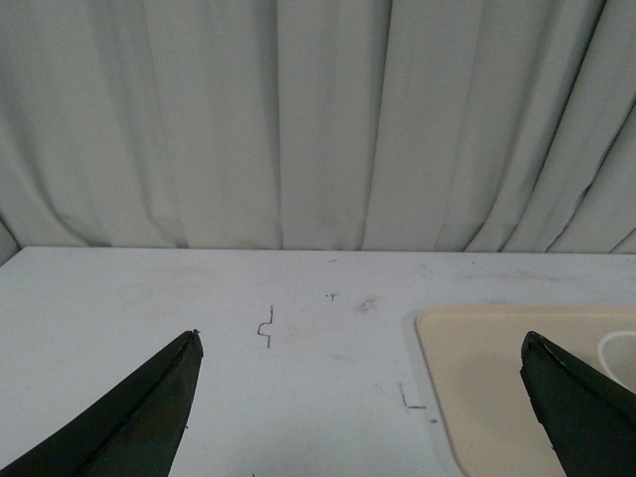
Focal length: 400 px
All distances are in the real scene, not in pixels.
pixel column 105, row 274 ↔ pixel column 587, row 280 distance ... 0.678 meters.
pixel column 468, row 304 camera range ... 0.508 meters.
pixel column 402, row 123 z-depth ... 0.470 meters.
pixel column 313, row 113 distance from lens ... 0.467 meters.
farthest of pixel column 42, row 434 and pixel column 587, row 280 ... Pixel column 587, row 280.
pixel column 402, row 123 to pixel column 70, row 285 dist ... 0.479 meters.
